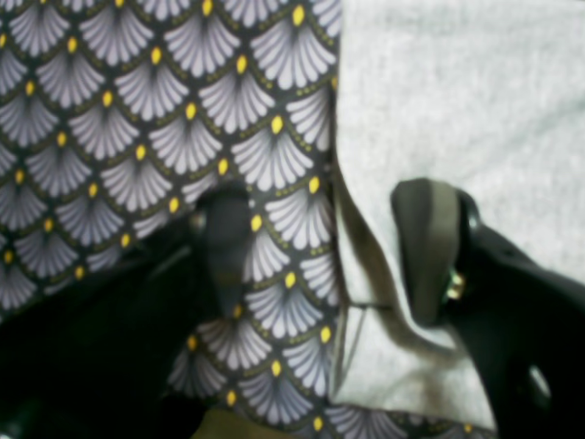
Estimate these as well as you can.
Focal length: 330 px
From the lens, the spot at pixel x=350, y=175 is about 0.109 metres away.
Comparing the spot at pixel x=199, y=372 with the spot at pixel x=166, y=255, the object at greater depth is the spot at pixel x=199, y=372.
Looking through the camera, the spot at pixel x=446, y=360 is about 0.114 metres away.
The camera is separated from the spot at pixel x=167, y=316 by 0.079 metres.
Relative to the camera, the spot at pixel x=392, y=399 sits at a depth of 0.124 metres.
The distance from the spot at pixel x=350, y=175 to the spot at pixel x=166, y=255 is 0.061 metres.
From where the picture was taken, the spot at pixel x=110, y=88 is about 0.148 metres away.
